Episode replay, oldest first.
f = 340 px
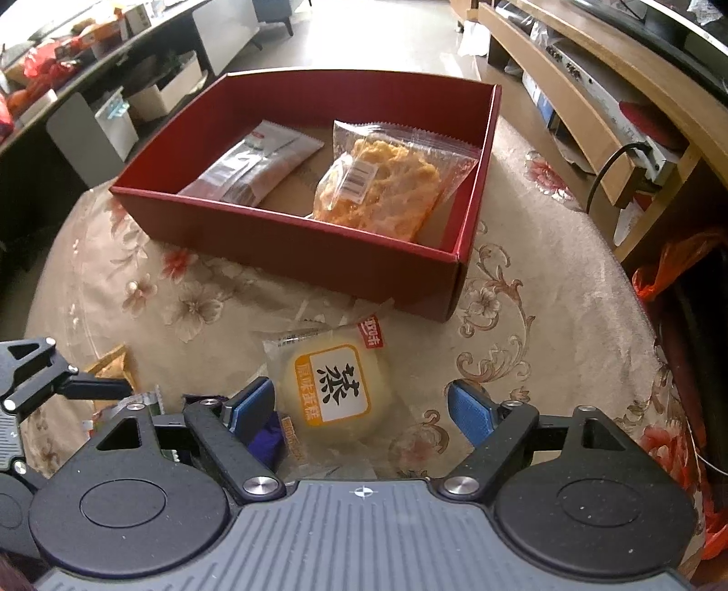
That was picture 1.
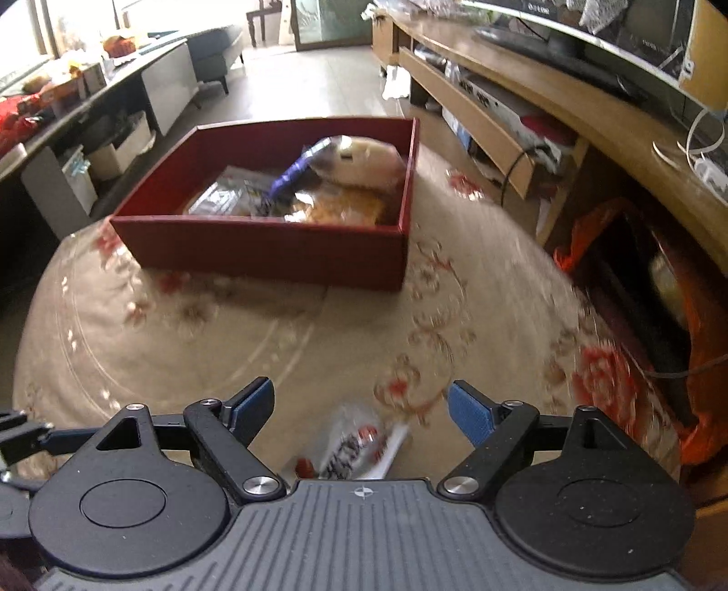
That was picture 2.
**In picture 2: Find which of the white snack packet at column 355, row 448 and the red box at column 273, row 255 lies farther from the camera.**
The red box

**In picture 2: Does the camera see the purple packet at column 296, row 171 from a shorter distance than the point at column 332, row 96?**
Yes

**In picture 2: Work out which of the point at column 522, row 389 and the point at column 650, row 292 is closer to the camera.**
The point at column 522, row 389

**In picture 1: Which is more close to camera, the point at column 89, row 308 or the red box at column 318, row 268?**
The red box at column 318, row 268

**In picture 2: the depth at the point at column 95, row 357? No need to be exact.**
24 cm

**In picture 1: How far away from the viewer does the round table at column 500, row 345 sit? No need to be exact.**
19 cm

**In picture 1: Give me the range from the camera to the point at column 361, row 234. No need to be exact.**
15 cm

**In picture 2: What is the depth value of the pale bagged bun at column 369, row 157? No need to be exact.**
27 cm

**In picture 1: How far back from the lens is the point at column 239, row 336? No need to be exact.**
22 cm

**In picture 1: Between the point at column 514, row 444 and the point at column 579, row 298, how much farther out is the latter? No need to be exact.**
13 cm

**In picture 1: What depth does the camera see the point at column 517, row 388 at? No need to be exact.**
18 cm

